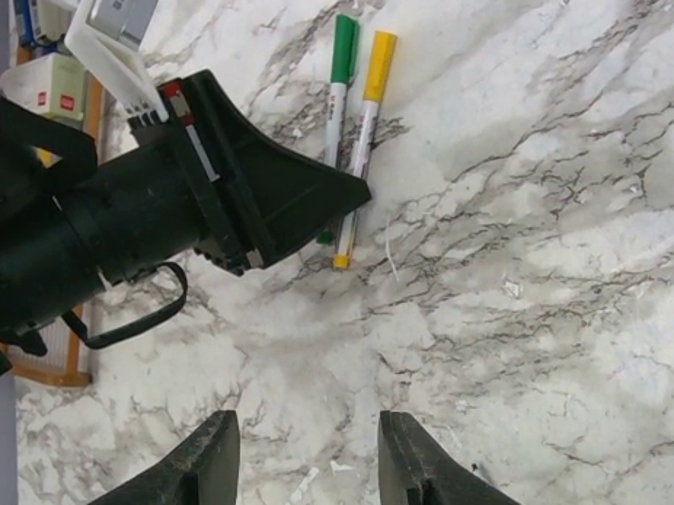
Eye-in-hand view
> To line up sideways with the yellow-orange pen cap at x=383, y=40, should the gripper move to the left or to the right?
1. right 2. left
1
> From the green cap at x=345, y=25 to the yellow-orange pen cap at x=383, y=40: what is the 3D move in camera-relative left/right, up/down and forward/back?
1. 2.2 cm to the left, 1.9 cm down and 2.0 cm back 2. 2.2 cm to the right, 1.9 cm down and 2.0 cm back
2
